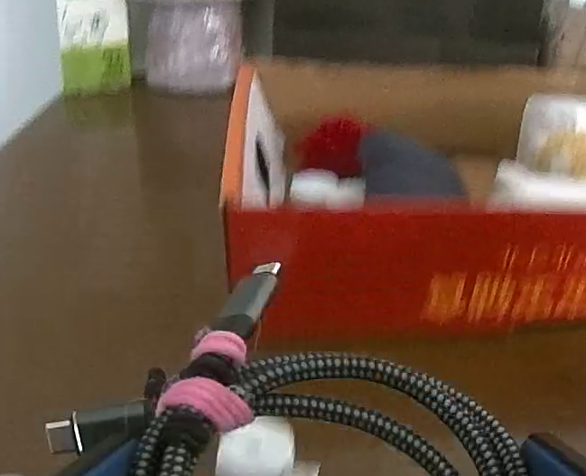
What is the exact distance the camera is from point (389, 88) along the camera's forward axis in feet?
1.555

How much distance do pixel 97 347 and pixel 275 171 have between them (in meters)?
0.169

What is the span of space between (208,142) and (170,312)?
0.232 m

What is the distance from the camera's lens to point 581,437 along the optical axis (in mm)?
249

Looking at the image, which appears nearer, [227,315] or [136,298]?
[227,315]

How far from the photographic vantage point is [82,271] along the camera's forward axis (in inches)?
14.33

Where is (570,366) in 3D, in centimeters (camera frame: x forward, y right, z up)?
(28.8, 12.7, -5.8)

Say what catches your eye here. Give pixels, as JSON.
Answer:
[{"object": "coiled black braided cable", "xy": [455, 422]}]

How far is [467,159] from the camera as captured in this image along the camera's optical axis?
1.616ft

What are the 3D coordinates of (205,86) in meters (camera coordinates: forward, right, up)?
(0.649, -0.087, 0.149)

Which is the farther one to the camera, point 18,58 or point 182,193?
point 18,58

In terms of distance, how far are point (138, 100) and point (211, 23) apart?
101 mm

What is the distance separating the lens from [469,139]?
492 millimetres

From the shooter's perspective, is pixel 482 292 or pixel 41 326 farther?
pixel 41 326

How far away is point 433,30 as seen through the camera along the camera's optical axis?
60.5 cm

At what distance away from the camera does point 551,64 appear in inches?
24.30

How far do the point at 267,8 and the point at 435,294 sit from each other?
45.2 cm

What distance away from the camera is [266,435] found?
9.48 inches
